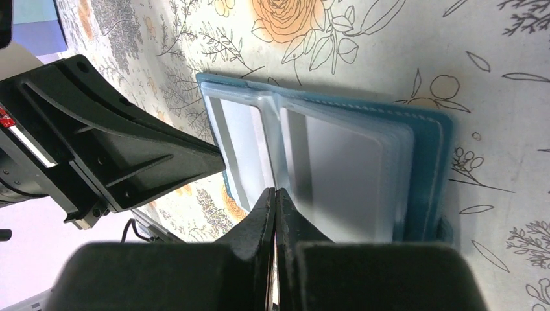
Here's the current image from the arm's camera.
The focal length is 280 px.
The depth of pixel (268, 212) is 4.1in.
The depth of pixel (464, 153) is 3.6in.
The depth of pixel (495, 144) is 3.3in.
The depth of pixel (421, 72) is 3.6in.
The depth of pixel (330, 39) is 4.4in.
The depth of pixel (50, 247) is 26.1in.
